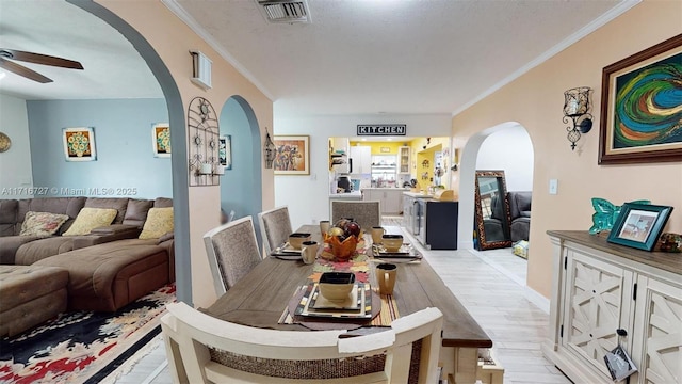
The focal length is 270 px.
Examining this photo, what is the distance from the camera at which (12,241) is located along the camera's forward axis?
2977 millimetres

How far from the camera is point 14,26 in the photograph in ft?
6.93

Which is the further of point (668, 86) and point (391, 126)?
point (391, 126)

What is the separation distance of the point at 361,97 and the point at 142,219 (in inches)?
136

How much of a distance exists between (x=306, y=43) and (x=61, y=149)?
14.0 ft

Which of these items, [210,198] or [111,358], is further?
[210,198]

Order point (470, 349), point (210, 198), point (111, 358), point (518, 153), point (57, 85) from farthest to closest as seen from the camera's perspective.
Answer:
point (518, 153)
point (57, 85)
point (210, 198)
point (111, 358)
point (470, 349)

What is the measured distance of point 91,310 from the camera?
241cm

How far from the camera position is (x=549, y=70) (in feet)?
8.25

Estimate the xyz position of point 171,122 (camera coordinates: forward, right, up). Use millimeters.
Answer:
(1992, -1253, 515)

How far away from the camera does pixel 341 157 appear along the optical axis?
6.75 m

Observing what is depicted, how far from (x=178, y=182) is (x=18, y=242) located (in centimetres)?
260

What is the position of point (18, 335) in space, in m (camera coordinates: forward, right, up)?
(2.05, -2.44, -1.09)

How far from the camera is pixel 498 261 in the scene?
3.98 metres

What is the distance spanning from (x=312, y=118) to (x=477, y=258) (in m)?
3.76

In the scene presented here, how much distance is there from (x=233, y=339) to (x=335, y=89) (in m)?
3.58

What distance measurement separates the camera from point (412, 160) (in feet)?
28.2

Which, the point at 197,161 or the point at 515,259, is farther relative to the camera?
the point at 515,259

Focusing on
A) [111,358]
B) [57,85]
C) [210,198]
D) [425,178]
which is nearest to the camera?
[111,358]

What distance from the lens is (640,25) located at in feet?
5.63

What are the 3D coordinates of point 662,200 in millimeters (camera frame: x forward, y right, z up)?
(1586, 1886, -47)

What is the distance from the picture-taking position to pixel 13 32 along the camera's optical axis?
7.25 ft

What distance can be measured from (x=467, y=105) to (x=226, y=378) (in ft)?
15.7
